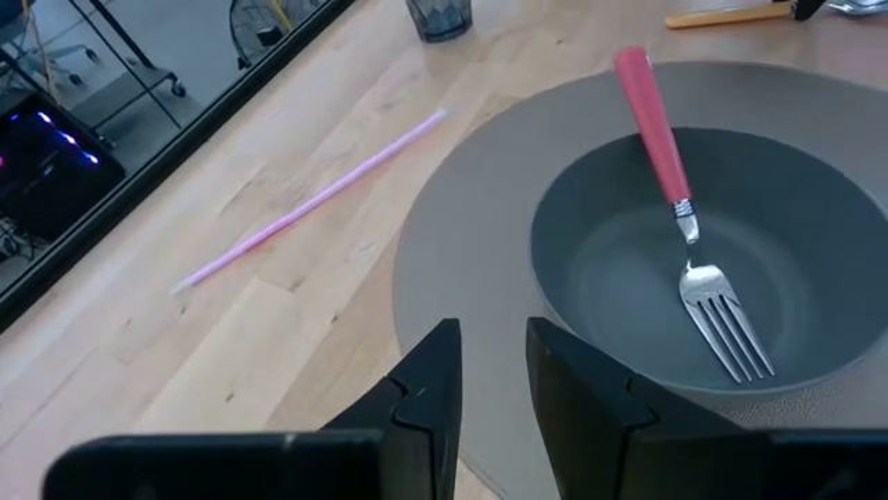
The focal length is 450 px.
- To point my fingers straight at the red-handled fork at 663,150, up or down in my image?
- up
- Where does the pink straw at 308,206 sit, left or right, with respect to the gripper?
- left
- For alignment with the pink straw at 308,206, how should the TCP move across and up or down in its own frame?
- 13.3 cm left; 3.8 cm down
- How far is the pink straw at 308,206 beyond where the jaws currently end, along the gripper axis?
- 28.6 cm
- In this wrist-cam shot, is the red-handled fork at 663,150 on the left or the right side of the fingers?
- right
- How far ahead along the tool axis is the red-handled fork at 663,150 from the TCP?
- 16.0 cm
